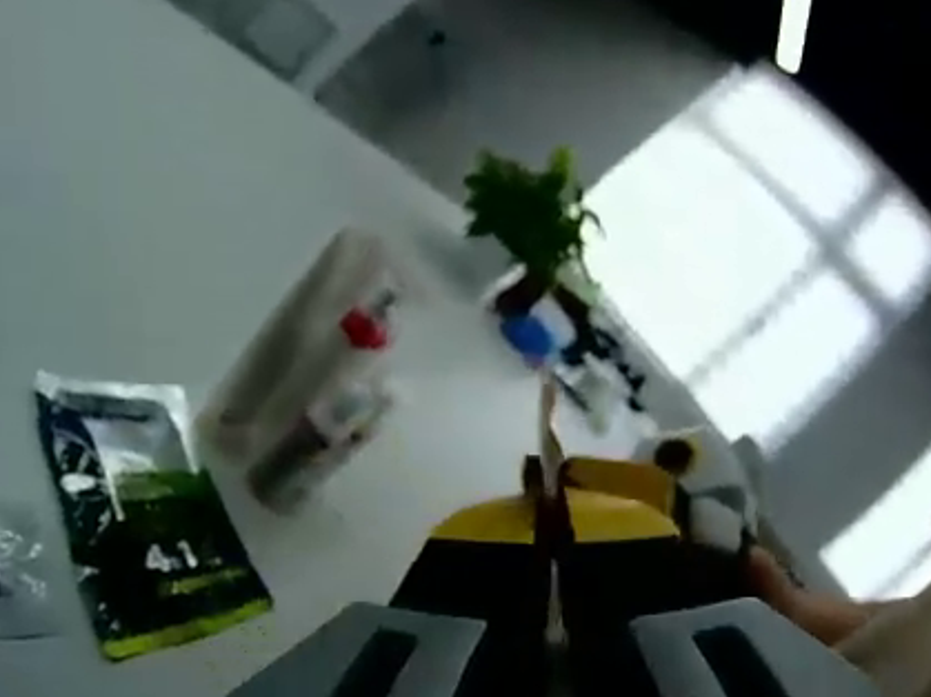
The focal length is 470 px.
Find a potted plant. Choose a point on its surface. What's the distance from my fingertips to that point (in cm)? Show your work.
Where the fingertips would meet: pixel (530, 472), depth ≈ 12.4 cm
Potted plant: pixel (534, 211), depth ≈ 109.7 cm
Forward = object depth - fingertip depth = 109.7 - 12.4 = 97.3 cm
Right of the fingertips ≈ -0.9 cm
Down from the fingertips ≈ -23.6 cm
Total distance = √(forward² + right² + down²) = √(97.3² + (-0.9)² + (-23.6)²) = 100.1 cm
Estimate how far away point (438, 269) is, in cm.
97.6
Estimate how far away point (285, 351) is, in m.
0.230
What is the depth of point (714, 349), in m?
2.230
